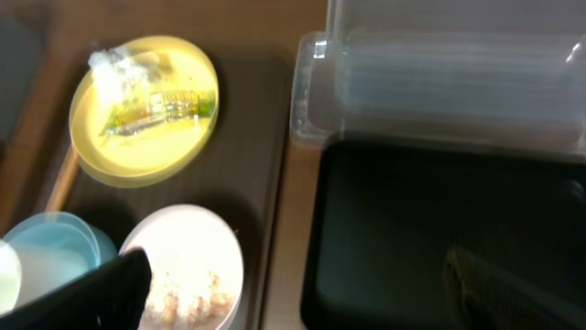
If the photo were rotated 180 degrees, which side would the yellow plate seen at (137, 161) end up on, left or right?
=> right
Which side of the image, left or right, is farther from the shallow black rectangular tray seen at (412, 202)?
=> left
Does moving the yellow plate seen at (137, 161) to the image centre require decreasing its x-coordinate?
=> no
